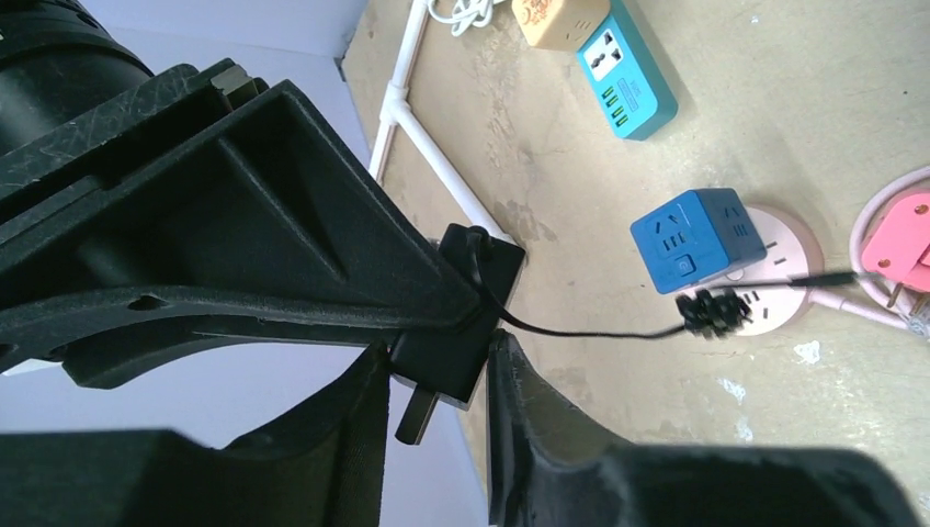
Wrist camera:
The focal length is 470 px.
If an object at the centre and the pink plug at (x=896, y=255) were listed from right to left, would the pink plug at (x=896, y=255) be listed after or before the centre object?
before
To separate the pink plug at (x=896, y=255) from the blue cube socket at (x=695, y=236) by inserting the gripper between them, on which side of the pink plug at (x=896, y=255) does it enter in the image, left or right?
left
